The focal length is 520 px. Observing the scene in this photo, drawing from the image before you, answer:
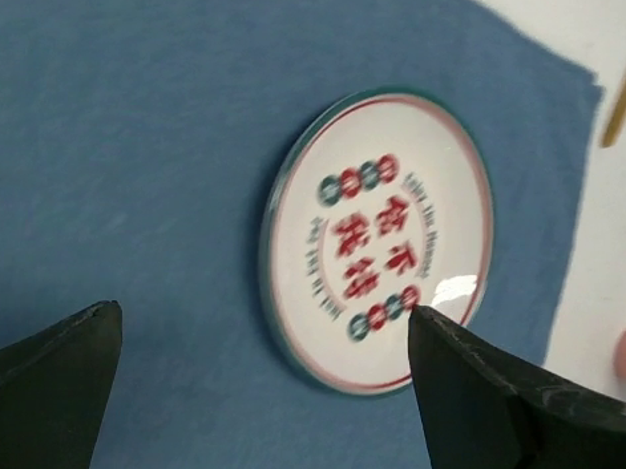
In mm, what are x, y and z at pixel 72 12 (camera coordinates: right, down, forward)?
(-109, -101, 232)

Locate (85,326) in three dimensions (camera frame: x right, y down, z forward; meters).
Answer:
(-0.055, 0.022, 0.121)

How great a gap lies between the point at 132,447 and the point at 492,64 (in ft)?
1.19

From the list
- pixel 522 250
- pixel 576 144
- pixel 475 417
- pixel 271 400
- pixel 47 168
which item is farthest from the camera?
pixel 576 144

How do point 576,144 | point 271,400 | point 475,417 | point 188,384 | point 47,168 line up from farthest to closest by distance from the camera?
point 576,144
point 271,400
point 188,384
point 47,168
point 475,417

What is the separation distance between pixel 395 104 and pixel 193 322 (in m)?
0.18

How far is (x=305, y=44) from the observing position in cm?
30.7

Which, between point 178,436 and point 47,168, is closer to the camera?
point 47,168

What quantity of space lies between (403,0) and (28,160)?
252 mm

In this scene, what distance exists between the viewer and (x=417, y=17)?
1.171 feet

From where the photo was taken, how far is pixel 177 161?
0.880 ft

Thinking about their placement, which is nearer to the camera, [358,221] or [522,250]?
[358,221]

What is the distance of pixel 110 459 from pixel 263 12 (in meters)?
0.25

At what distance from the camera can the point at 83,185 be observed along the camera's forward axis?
241 millimetres

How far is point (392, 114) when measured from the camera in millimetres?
338

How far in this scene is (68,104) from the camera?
9.23 inches

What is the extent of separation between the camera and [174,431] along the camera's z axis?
283 millimetres

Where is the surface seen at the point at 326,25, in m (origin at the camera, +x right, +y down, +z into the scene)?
(0.008, -0.123, 0.314)

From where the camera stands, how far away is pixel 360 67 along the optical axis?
33.2 centimetres

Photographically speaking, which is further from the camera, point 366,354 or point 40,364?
point 366,354

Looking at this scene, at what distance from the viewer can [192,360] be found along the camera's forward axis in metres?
0.28

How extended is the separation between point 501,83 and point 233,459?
0.34 m

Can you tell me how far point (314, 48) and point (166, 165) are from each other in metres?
0.12
